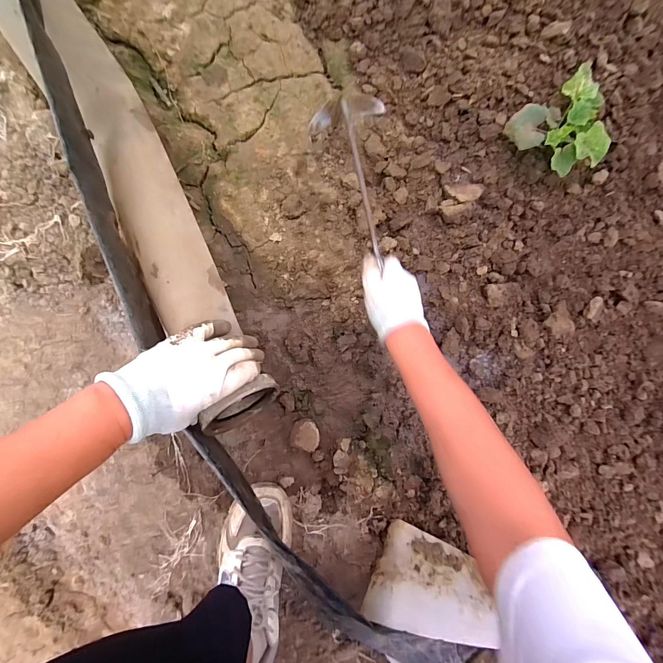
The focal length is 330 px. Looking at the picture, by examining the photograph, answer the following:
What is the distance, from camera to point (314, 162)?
54.4 centimetres

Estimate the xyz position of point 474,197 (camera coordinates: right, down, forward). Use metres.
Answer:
(0.231, -0.216, 0.529)

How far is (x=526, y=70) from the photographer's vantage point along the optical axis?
0.520m

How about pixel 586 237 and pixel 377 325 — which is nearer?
pixel 377 325

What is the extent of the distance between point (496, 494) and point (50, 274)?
644mm

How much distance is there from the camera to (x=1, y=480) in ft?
0.704

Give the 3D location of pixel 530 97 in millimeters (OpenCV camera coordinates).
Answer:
(317, -373, 522)

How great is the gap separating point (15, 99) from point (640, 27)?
0.958 metres

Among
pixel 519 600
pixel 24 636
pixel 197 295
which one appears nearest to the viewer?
pixel 519 600

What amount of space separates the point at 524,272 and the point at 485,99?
28.3 centimetres

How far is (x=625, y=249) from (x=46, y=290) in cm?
90.7

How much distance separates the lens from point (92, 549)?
1.709 feet

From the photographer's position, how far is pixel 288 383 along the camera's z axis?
1.760ft

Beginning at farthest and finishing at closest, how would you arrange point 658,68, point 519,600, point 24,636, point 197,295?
point 24,636 → point 658,68 → point 197,295 → point 519,600

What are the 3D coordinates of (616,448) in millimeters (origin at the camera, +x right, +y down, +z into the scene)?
(481, 198, 550)

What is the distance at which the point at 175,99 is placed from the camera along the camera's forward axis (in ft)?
1.729

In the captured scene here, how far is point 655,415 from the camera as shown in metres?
0.550

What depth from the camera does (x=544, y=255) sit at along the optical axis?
551 mm

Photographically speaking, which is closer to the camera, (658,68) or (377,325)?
(377,325)

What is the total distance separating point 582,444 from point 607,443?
0.039 metres

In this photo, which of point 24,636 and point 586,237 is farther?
point 24,636

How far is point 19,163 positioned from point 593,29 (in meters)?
0.891

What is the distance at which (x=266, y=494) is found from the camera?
48.2 cm
